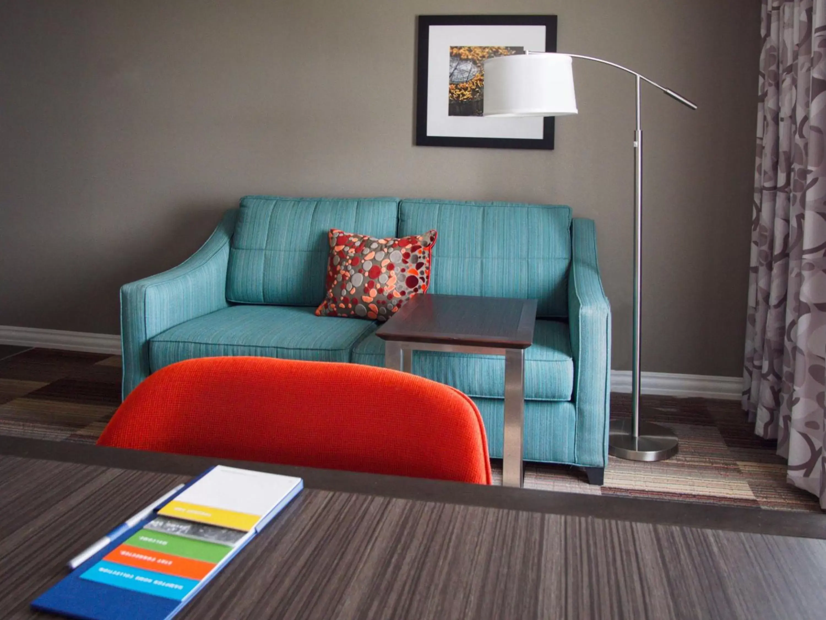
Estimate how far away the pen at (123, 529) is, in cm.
68.6
